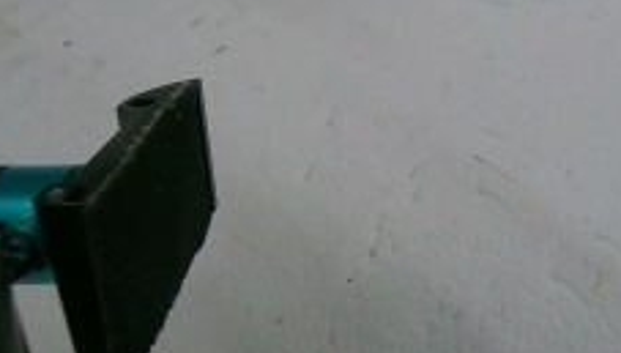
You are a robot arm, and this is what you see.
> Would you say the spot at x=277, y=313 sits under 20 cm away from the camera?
Yes.
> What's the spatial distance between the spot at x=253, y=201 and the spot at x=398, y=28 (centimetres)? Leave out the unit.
7.9
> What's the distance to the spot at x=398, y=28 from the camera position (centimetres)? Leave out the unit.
19.2
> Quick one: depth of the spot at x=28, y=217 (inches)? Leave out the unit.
3.2
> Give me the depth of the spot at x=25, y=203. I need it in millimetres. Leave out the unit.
83
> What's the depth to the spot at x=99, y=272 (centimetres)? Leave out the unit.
7.5
